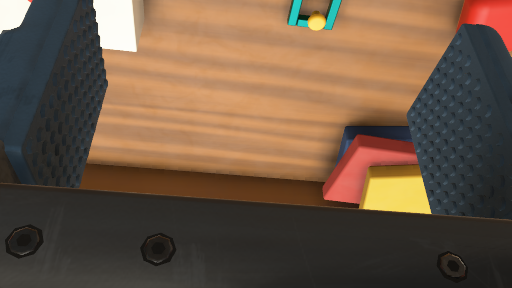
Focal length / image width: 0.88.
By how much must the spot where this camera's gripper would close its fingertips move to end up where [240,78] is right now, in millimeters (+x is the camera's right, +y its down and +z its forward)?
(-28, -74, 553)

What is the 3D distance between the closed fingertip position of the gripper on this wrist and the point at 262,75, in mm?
553

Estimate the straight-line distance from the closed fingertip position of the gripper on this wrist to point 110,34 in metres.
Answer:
0.454

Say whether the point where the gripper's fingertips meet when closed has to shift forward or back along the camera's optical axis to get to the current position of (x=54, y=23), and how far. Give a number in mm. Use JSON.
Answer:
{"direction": "back", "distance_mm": 32}

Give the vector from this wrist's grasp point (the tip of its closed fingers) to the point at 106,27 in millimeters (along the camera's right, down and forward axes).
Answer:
(-178, -110, 397)

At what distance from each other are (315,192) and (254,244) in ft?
2.760

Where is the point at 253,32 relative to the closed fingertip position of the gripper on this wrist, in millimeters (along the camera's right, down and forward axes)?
(-8, -126, 483)

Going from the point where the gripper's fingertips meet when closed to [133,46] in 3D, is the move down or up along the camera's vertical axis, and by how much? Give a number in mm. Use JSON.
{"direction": "up", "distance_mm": 93}

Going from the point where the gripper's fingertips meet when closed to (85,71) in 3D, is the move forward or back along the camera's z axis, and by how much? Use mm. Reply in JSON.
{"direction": "back", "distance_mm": 18}

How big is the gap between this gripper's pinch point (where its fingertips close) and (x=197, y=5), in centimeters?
48.1

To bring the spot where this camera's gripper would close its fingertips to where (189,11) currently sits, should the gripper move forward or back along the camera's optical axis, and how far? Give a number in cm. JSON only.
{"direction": "forward", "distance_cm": 45.7}

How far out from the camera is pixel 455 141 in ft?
0.385

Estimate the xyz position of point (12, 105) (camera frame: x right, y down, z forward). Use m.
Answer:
(-0.044, -0.007, 0.082)

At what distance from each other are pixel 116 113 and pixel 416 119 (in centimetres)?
67.1

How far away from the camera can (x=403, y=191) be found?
763mm

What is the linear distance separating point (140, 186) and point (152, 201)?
2.656 feet

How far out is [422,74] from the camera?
2.211ft

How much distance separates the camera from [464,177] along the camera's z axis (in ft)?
0.368

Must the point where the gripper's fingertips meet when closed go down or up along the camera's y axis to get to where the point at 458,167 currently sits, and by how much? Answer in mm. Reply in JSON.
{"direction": "down", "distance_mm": 31}

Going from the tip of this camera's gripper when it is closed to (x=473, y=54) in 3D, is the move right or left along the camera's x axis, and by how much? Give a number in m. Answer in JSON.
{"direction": "right", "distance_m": 0.050}
